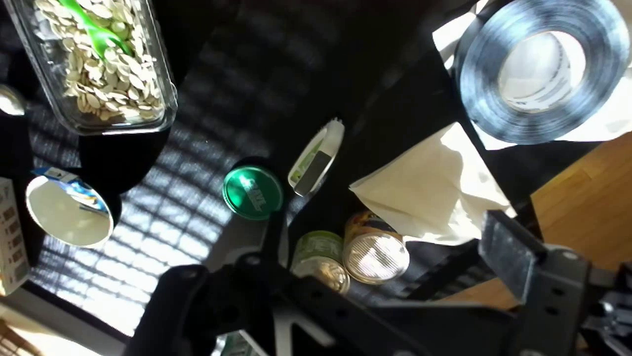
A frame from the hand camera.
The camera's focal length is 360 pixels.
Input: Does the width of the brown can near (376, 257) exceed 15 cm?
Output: No
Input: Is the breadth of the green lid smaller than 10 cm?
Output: Yes
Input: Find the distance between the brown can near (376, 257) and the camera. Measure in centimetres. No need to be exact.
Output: 48 cm
